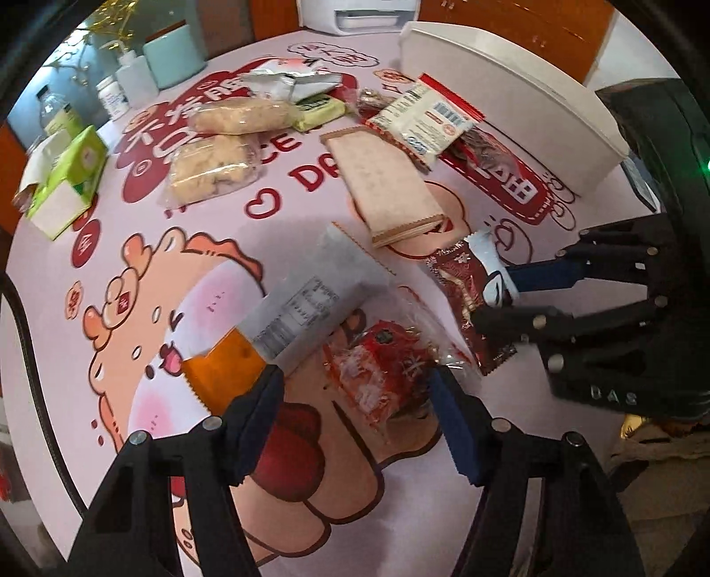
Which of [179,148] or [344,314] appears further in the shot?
[179,148]

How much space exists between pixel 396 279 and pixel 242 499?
16.5 cm

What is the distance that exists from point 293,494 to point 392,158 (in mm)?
236

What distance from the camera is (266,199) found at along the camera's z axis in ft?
0.62

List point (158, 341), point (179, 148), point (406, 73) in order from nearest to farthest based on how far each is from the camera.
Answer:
point (158, 341) < point (179, 148) < point (406, 73)

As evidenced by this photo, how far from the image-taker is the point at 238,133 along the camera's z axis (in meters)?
0.18

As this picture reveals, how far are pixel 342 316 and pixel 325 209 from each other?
0.275 ft

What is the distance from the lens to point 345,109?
8.97 inches

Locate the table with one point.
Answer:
(423, 510)

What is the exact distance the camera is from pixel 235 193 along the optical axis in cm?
19.3

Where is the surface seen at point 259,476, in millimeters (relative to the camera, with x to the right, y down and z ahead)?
(-53, 98, 124)

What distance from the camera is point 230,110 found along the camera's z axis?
168 millimetres

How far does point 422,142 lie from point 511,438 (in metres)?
0.21

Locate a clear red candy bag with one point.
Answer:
(376, 368)

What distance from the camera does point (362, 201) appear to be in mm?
176

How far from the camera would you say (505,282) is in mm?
147

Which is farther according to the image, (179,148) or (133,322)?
(179,148)

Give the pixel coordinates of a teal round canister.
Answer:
[174, 55]

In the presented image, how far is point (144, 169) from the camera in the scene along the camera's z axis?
0.698 feet

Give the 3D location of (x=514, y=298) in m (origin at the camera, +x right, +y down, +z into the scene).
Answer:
(0.100, -0.002, 0.148)
